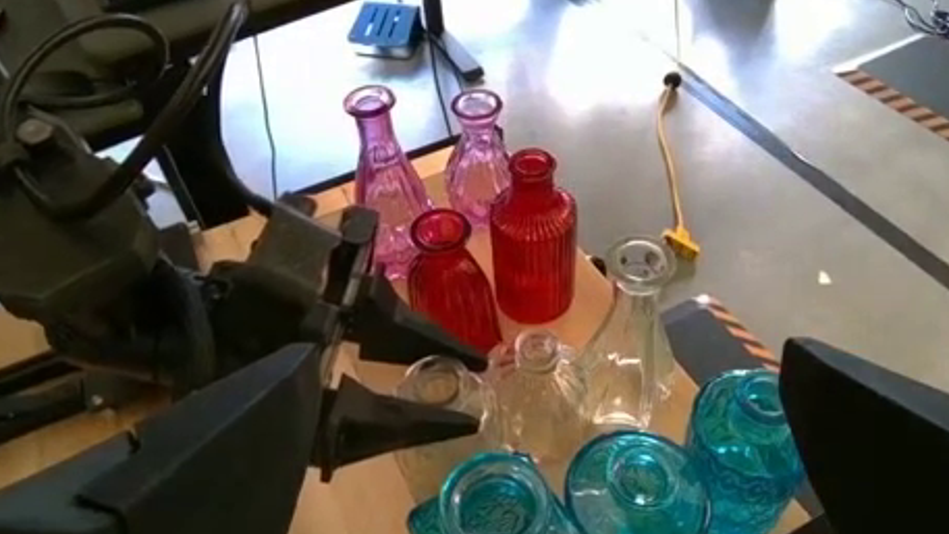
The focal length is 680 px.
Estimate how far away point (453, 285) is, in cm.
42.7
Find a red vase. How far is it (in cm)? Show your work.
Position in the image: (532, 212)
Endpoints: (493, 236), (576, 236)
Apparent span = 576 − 493 = 83 px
True span ≈ 5.5 cm
Depth = focal length × true span / apparent span = 680 × 5.5 / 83 = 45.1 cm
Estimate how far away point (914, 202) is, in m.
1.96
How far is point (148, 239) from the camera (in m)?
0.26
